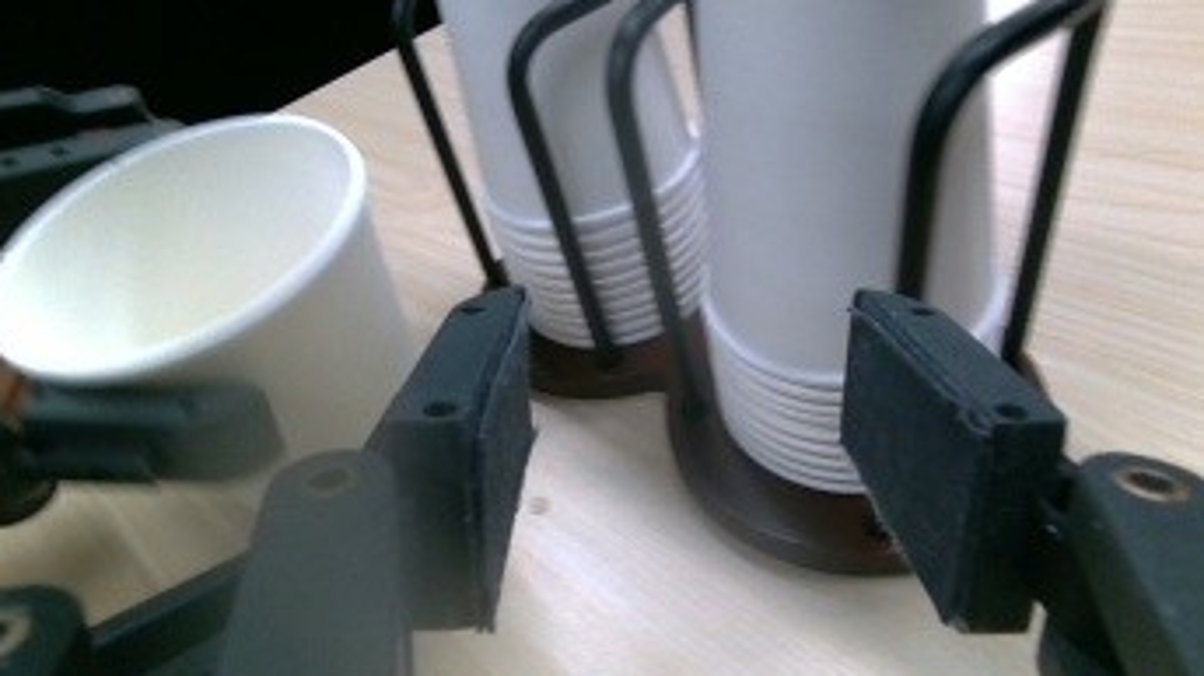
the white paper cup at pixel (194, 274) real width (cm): 8
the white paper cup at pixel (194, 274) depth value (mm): 191
